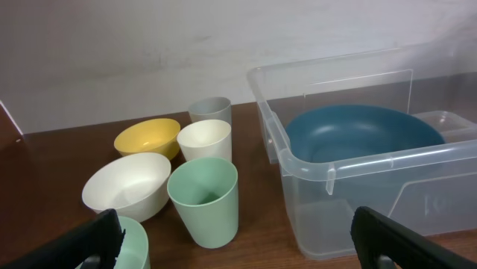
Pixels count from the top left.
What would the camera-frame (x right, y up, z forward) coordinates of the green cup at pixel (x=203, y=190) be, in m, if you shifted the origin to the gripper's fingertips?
(-0.044, -0.035, 0.203)

